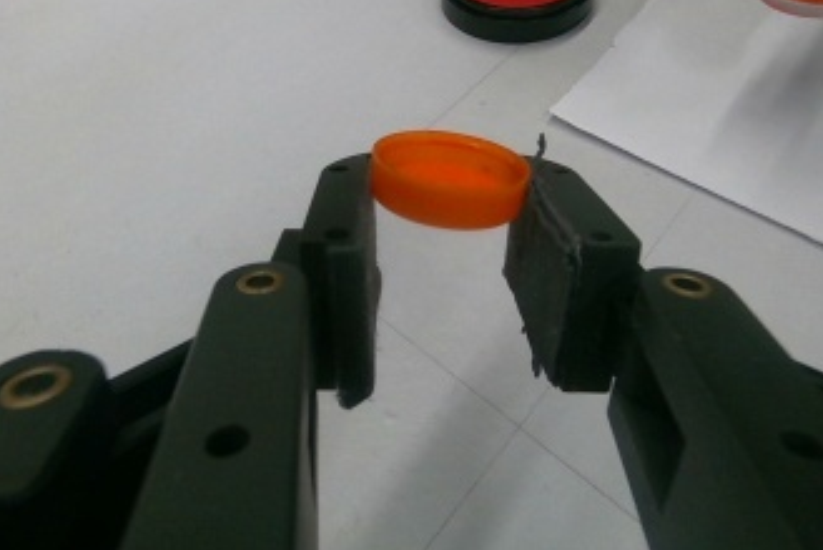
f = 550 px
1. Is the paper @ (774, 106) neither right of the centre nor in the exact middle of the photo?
no
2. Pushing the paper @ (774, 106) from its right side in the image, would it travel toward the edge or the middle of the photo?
the middle
